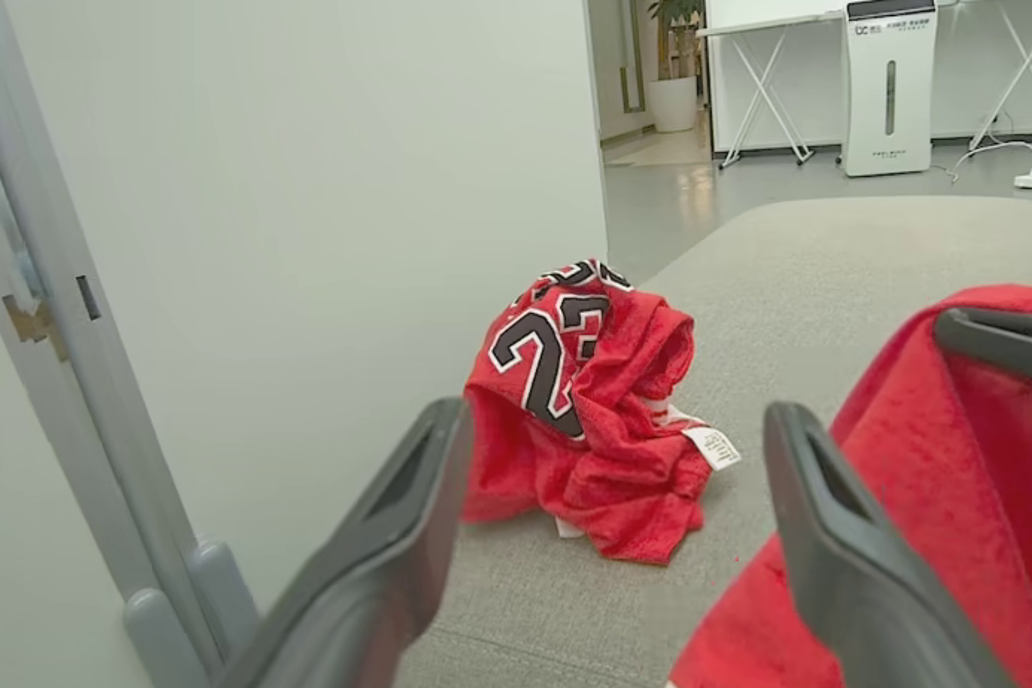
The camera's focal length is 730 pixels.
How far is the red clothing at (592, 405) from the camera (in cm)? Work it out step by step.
True size ≈ 14.0 cm
Endpoints: (569, 523), (618, 276)
Size in the image = √((618 − 569)² + (523 − 276)²) = 252 px
Distance from the camera = focal length × true size ÷ size in the image = 730 × 14.0 ÷ 252 = 40.6 cm
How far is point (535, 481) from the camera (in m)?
0.409
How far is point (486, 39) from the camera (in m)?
1.014
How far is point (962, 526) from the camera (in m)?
0.157
